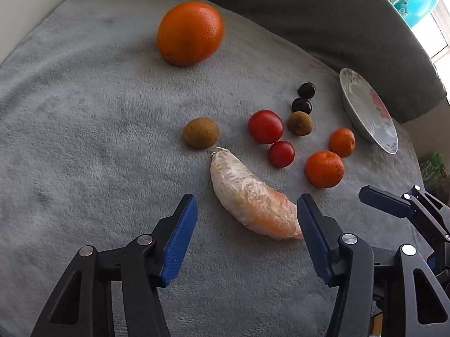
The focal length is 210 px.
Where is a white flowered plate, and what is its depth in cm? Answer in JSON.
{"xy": [366, 111], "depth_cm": 36.7}
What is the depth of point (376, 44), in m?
0.345
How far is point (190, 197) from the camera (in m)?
0.106
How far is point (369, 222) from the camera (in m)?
0.229
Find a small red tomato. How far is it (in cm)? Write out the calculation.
Pixel: (282, 153)
Edges: (269, 160), (293, 148)
Span in pixels = √((293 - 269)² + (160 - 148)²) = 27 px
Physical span ≈ 2.4 cm
Depth = focal length × physical span / span in pixels = 210 × 2.4 / 27 = 18.7 cm
